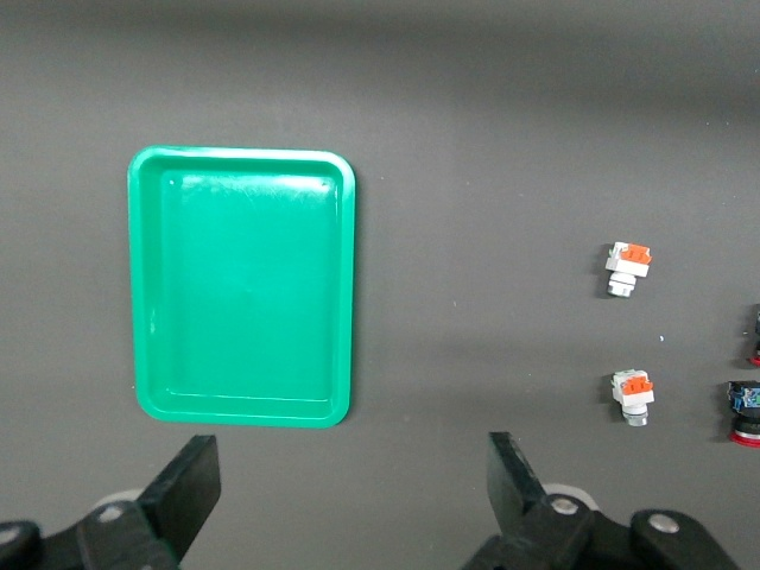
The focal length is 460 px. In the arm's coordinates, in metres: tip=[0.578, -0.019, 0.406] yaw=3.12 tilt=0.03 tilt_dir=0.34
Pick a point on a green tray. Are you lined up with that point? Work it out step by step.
Green tray: at (244, 285)
Going straight down, the gripper lands at: (385, 307)
Gap right in the image ~ -0.176 m
Gap up in the image ~ 0.030 m
Image right, in the arm's axes = (cos(yaw), sin(yaw)) = (cos(3.12), sin(3.12)) = (-1.000, 0.022)
Image up, in the arm's axes = (-sin(yaw), cos(yaw)) = (-0.022, -1.000)
Move = gap right * image right + gap up * image up = -0.176 * (-1.000, 0.022) + 0.030 * (-0.022, -1.000) = (0.175, -0.034) m
Target = tip + move = (0.578, -0.019) + (0.175, -0.034) = (0.753, -0.053) m
Length of the move = sqrt(0.175**2 + (-0.034)**2) = 0.178 m
Lined up (within 0.02 m)? 0.178 >= 0.02, so no
